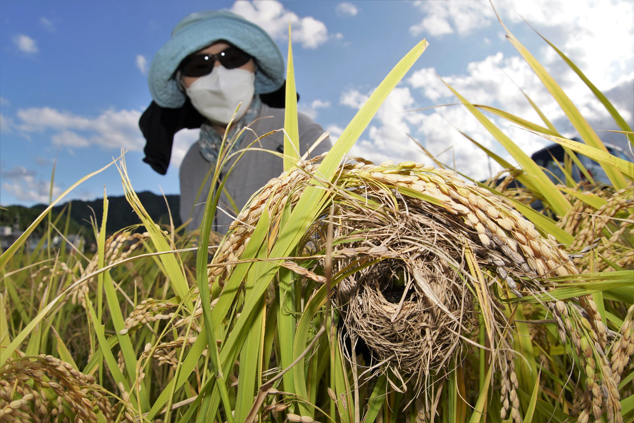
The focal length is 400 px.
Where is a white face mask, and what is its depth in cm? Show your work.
Location: (222, 93)
Edges: (191, 104), (254, 83)
Size in pixels = sqrt((254 - 191)^2 + (104 - 83)^2) = 66 px
True size ≈ 13.8 cm
Distance from the camera = focal length * true size / size in pixels = 400 * 13.8 / 66 = 83.6 cm
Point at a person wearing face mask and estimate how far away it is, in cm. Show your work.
Location: (211, 102)
Edges: (215, 11), (224, 231)
Size in pixels = sqrt((224 - 215)^2 + (231 - 11)^2) = 220 px
True size ≈ 47.5 cm
Distance from the camera = focal length * true size / size in pixels = 400 * 47.5 / 220 = 86.4 cm
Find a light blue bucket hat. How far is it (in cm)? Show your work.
Location: (205, 37)
Edges: (150, 65), (274, 42)
Size in pixels = sqrt((274 - 150)^2 + (65 - 42)^2) = 126 px
True size ≈ 26.9 cm
Distance from the camera = focal length * true size / size in pixels = 400 * 26.9 / 126 = 85.4 cm
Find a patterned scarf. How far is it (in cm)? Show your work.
Location: (216, 138)
Edges: (200, 153), (261, 104)
Size in pixels = sqrt((261 - 200)^2 + (153 - 104)^2) = 78 px
True size ≈ 17.3 cm
Distance from the camera = focal length * true size / size in pixels = 400 * 17.3 / 78 = 88.7 cm
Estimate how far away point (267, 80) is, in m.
0.939
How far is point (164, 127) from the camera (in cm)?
93.1
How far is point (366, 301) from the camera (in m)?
0.288
